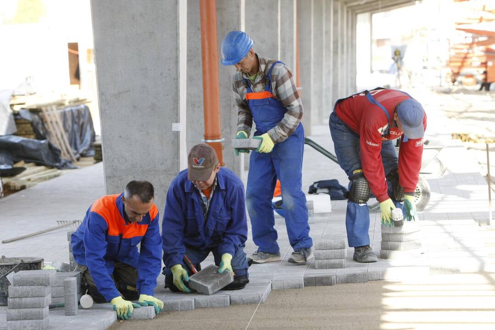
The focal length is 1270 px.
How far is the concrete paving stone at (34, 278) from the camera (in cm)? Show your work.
Endpoints: (12, 277), (55, 277)
Actual size ≈ 29.1 cm
Size in pixels = 55 − 12 = 43 px
Distance from the camera = focal length × actual size ÷ size in pixels = 1270 × 29.1 ÷ 43 = 859.5 cm
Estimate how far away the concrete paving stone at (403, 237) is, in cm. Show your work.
Endpoints: (381, 238), (421, 236)
Actual size ≈ 35.1 cm
Size in pixels = √((421 − 381)² + (238 − 236)²) = 40 px
Distance from the camera = focal length × actual size ÷ size in pixels = 1270 × 35.1 ÷ 40 = 1114.4 cm
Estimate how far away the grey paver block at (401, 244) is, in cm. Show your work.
Endpoints: (380, 246), (421, 245)
Actual size ≈ 36.2 cm
Size in pixels = √((421 − 380)² + (246 − 245)²) = 41 px
Distance from the camera = focal length × actual size ÷ size in pixels = 1270 × 36.2 ÷ 41 = 1121.3 cm
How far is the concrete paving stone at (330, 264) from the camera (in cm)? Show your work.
Endpoints: (314, 264), (345, 263)
Actual size ≈ 26.6 cm
Size in pixels = √((345 − 314)² + (264 − 263)²) = 31 px
Distance from the camera = focal length × actual size ÷ size in pixels = 1270 × 26.6 ÷ 31 = 1089.7 cm
